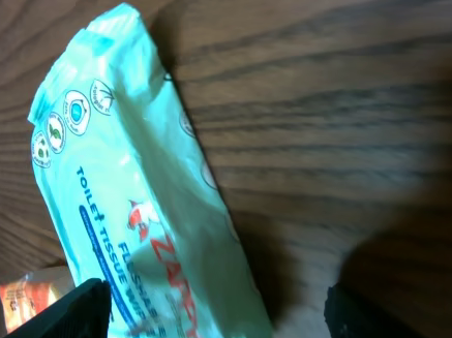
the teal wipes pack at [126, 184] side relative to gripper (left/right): left
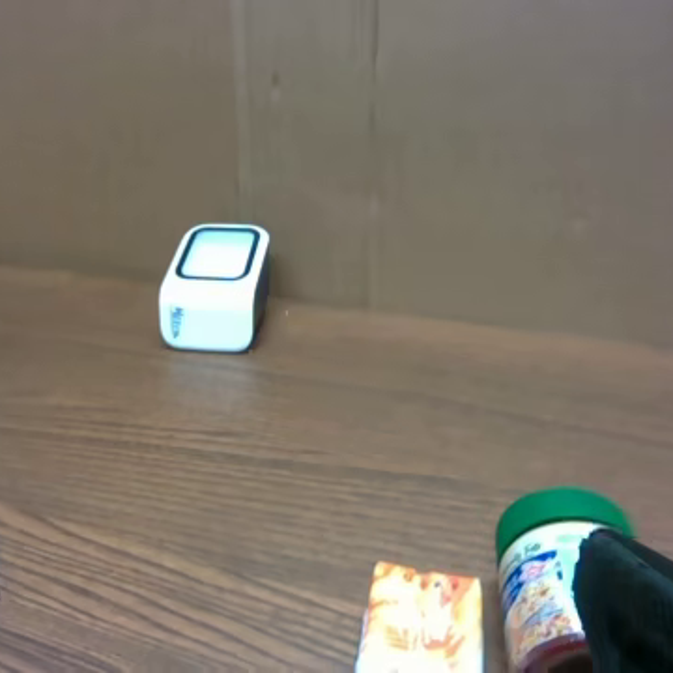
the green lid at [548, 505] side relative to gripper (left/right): right
